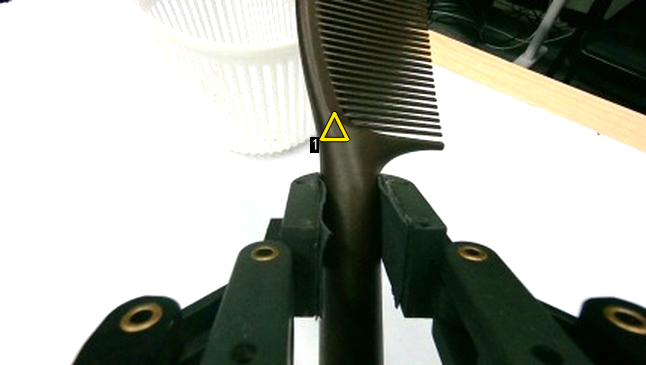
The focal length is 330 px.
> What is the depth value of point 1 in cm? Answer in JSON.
{"estimate_cm": 8.5}
